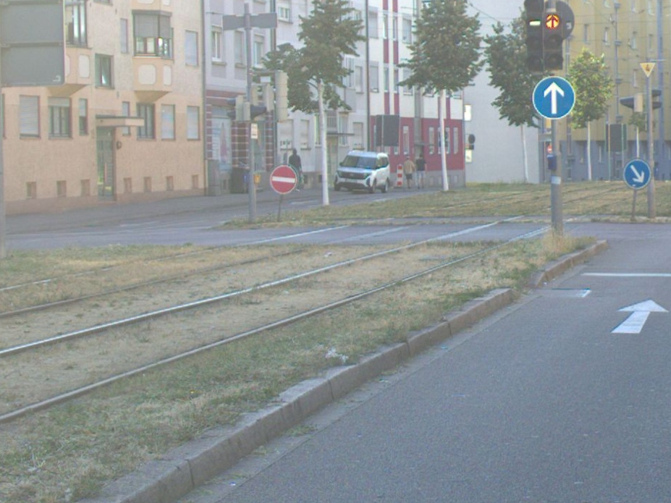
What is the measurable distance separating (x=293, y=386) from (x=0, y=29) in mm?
21972

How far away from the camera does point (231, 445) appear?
468 inches

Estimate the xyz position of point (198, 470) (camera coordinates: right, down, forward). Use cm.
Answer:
(-60, 96, 1100)

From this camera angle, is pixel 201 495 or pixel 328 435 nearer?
pixel 201 495

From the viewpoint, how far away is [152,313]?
24.3m

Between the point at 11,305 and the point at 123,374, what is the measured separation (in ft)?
30.0

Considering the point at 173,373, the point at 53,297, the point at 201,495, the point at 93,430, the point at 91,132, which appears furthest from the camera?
the point at 91,132

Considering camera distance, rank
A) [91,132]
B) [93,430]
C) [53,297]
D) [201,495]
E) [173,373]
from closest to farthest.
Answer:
[201,495] < [93,430] < [173,373] < [53,297] < [91,132]

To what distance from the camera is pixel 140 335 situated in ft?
67.9

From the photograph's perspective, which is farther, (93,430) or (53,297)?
(53,297)

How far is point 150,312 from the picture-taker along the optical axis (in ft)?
80.2

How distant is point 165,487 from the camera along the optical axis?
1056 centimetres

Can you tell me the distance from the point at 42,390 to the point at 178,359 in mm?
2435

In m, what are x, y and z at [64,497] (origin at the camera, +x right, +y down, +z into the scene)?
(-1.10, 0.99, 10.17)

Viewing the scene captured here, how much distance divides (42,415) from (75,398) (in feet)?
3.67

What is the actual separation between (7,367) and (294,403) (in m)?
4.34

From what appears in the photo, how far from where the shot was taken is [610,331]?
21.4 m

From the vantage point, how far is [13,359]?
18.4 m

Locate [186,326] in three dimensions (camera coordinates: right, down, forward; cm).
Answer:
(-131, 66, 2194)

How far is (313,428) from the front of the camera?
1355 centimetres

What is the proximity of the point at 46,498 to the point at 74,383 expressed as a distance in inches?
254

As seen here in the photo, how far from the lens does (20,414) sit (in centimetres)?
1462

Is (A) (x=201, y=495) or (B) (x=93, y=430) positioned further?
(B) (x=93, y=430)
